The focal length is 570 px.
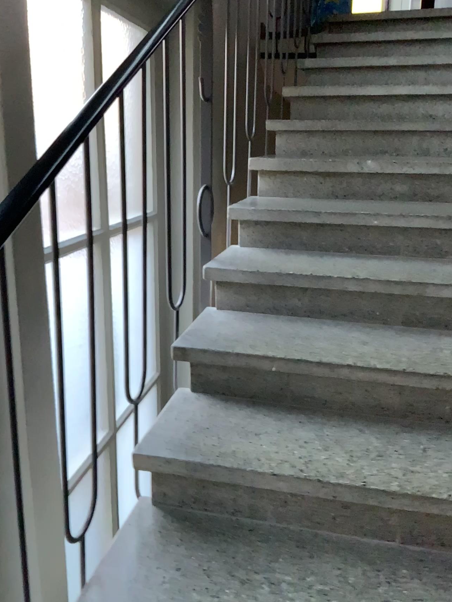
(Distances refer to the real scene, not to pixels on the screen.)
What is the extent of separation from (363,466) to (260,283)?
2.37 ft

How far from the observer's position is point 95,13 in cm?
191

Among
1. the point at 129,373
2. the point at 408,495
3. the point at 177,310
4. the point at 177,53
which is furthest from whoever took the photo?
the point at 177,310

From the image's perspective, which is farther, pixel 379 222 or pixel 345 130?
pixel 345 130

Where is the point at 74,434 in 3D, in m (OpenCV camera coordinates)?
(-0.42, 0.37, 1.57)

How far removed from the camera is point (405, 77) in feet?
9.46

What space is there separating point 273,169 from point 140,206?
0.61 metres

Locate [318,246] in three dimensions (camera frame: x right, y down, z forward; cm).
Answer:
(35, -21, 213)

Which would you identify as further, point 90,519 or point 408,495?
point 90,519

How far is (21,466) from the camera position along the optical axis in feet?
4.17

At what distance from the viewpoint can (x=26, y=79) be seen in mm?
1241

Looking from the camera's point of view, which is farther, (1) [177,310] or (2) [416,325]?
(1) [177,310]

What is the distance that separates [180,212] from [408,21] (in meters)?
1.86

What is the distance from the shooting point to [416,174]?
90.1 inches

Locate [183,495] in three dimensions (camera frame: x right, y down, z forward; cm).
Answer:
(-11, 49, 145)

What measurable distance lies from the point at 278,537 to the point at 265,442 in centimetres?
23

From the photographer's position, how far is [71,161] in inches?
65.1

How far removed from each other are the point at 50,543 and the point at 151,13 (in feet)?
6.46

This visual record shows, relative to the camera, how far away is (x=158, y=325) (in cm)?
295

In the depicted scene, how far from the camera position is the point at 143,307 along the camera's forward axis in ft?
9.02

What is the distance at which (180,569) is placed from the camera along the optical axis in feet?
4.12

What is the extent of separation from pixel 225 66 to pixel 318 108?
784 mm

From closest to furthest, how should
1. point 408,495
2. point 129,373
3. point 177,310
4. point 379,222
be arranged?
point 408,495 < point 379,222 < point 129,373 < point 177,310
